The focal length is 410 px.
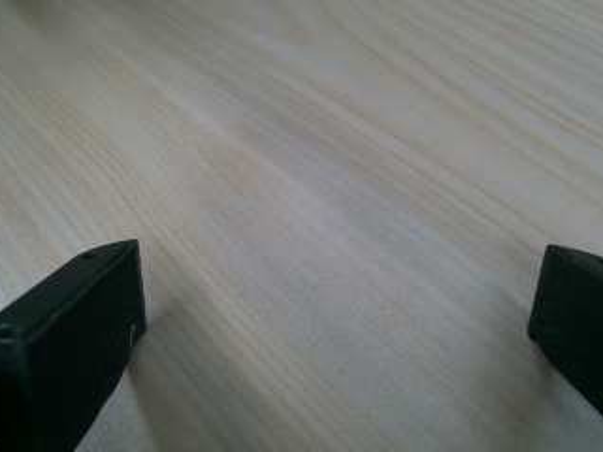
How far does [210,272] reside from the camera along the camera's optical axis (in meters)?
0.104

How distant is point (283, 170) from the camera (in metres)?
0.119

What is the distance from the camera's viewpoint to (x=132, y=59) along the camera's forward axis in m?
0.139

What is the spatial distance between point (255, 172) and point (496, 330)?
7.5cm

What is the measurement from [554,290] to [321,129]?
0.076m

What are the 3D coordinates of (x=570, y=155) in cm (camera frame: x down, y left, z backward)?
(-2.1, -8.0, -12.2)

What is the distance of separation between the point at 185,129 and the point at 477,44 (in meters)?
0.105

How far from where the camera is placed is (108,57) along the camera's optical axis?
140 mm

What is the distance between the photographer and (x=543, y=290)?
8.2 centimetres

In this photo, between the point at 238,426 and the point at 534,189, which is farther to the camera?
the point at 534,189

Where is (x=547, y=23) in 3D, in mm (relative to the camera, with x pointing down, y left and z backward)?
(-74, -90, -149)

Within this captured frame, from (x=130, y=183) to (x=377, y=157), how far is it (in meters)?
0.072

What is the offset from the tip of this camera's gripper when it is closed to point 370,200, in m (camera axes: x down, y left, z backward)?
(-0.014, -0.012, -0.002)

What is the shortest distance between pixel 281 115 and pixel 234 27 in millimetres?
46

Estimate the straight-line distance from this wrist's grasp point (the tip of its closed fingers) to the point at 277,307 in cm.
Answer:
2.2

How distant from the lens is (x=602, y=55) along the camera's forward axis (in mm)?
142

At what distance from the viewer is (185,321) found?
3.88 inches

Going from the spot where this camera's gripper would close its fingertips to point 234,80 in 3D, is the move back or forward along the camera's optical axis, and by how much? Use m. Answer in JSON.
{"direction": "forward", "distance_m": 0.022}

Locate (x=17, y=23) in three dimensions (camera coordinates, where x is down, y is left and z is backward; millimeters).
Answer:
(-75, 105, -148)

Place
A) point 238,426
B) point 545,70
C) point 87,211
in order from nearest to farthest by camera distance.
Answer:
point 238,426 < point 87,211 < point 545,70

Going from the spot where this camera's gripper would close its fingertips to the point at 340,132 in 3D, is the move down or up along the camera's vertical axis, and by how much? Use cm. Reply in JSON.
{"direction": "up", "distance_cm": 3.5}

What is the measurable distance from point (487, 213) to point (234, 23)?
109 mm

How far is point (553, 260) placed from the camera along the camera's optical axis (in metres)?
0.079

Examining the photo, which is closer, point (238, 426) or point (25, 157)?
point (238, 426)

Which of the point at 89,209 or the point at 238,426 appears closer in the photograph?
the point at 238,426

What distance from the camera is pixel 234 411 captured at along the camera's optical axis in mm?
89

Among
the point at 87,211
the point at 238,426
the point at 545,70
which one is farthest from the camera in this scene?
the point at 545,70
